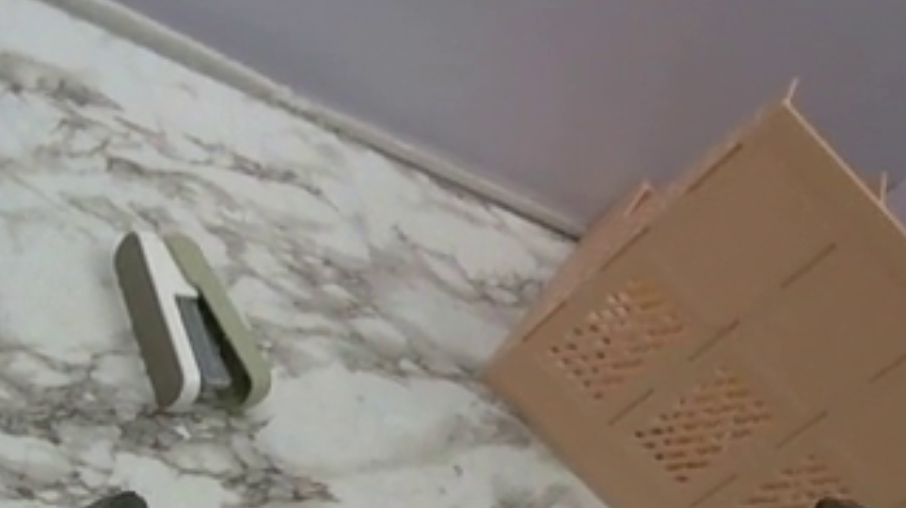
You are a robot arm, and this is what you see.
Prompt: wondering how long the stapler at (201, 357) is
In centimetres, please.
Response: That's around 9.3 centimetres.

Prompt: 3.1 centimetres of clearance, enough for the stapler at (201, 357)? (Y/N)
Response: N

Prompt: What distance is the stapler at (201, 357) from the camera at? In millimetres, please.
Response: It's about 561 millimetres away.

